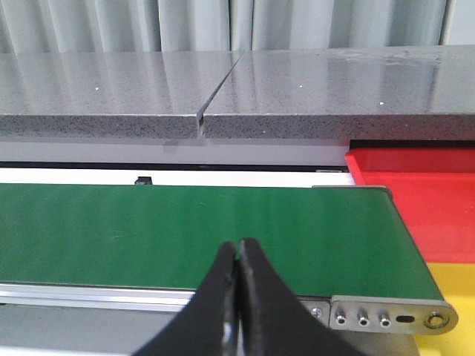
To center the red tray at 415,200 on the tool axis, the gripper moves 22.9 centimetres to the right and 13.5 centimetres down.
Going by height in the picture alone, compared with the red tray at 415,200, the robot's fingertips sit lower.
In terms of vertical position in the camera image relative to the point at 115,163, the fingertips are further down.
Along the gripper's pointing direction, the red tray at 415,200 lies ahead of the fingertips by 33.8 centimetres.
